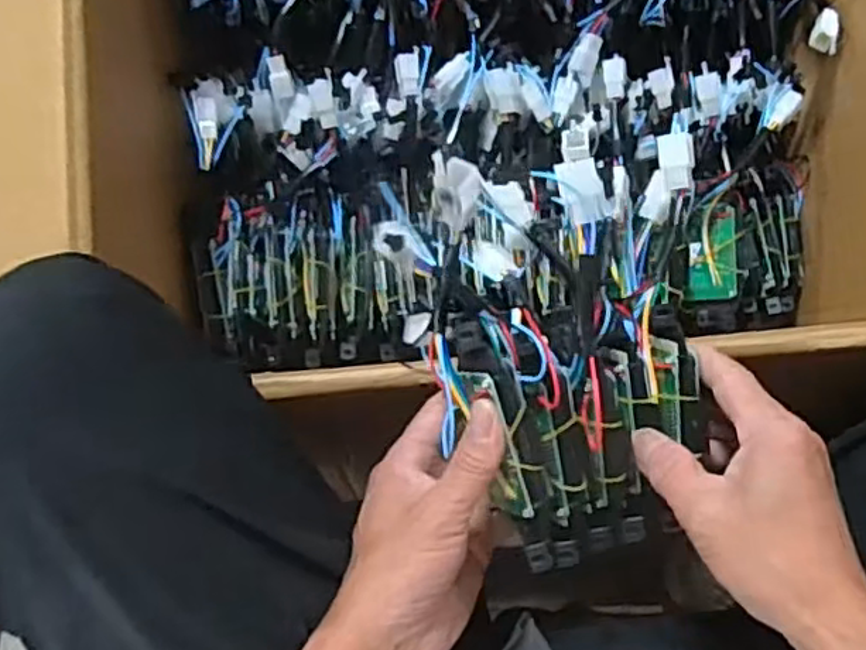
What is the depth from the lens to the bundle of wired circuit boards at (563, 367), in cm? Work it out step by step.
Opposite edges: (440, 153), (580, 564)
Real size parallel to the image plane ≈ 24.0 cm
Size in pixels = √((580 − 440)² + (564 − 153)²) = 434 px
Focal length ≈ 840 px
Distance from the camera = focal length × real size ÷ size in pixels = 840 × 24.0 ÷ 434 = 46.5 cm
